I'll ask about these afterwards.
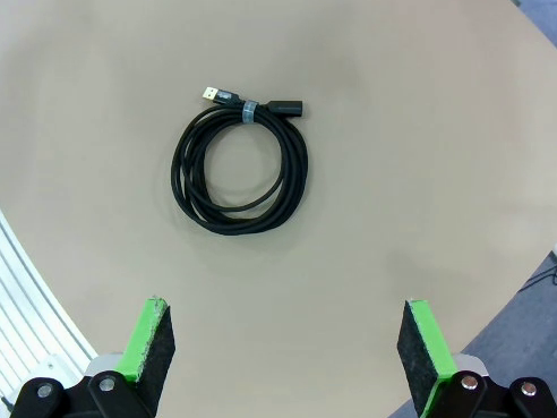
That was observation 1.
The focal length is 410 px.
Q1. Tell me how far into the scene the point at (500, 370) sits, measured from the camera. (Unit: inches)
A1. 46.7

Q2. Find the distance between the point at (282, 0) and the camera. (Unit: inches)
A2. 15.7

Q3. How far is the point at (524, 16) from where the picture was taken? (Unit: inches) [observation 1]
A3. 14.9

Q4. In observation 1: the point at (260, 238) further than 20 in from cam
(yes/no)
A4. no

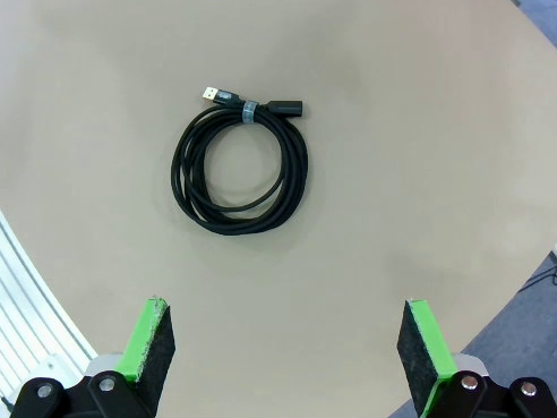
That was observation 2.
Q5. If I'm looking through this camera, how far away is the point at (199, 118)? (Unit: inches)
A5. 14.8

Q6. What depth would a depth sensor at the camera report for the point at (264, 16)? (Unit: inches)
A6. 15.7

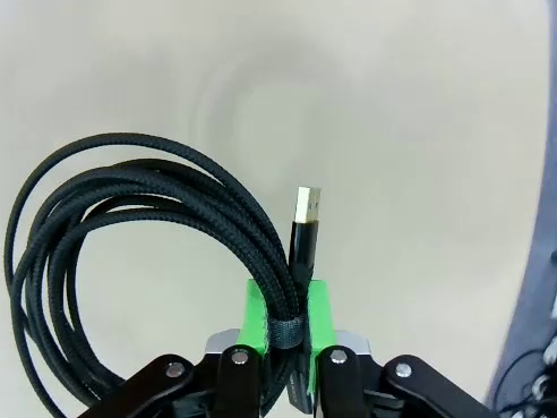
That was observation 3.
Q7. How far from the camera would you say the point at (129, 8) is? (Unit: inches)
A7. 11.4

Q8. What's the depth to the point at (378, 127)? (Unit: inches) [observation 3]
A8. 12.2

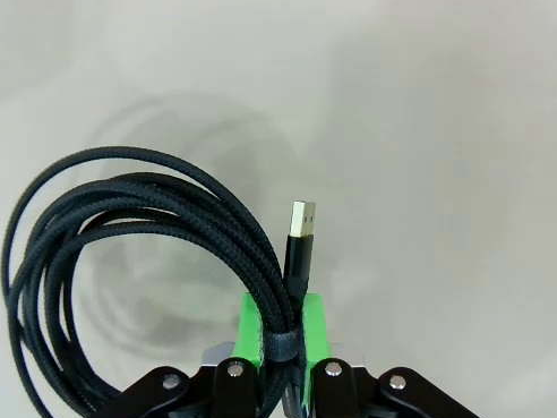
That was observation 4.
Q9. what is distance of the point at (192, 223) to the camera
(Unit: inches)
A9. 5.2

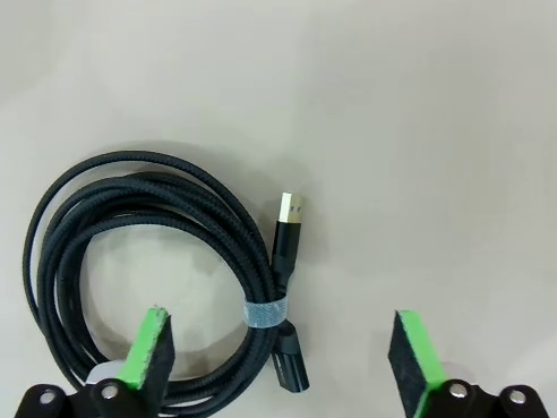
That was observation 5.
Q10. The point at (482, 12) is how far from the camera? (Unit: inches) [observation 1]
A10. 15.1

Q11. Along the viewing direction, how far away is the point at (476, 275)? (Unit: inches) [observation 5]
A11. 7.2

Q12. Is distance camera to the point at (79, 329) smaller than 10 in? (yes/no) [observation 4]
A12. yes

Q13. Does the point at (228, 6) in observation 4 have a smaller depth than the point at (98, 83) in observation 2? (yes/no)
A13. yes

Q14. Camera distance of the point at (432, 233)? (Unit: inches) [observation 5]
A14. 7.0

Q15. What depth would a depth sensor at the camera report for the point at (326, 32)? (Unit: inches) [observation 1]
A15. 15.4

